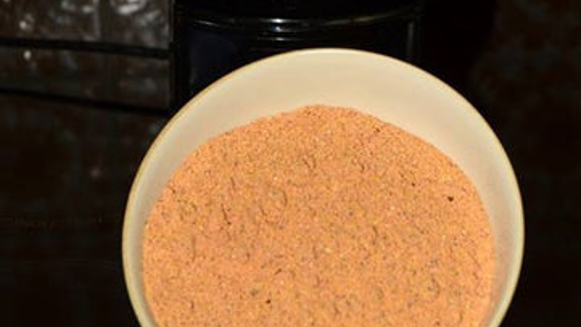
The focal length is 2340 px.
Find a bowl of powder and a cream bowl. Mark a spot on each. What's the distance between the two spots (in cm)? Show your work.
Bowl of powder: pixel (322, 239), depth ≈ 83.8 cm
Cream bowl: pixel (361, 94), depth ≈ 87.9 cm
Difference in the image plane ≈ 5.3 cm
Depth difference = 87.9 − 83.8 = 4.1 cm
Distance = √(difference in the image plane² + depth difference²) = √(5.3² + 4.1²) = 6.7 cm
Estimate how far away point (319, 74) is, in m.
0.877
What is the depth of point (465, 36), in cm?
109.3
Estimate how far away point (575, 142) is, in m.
1.014
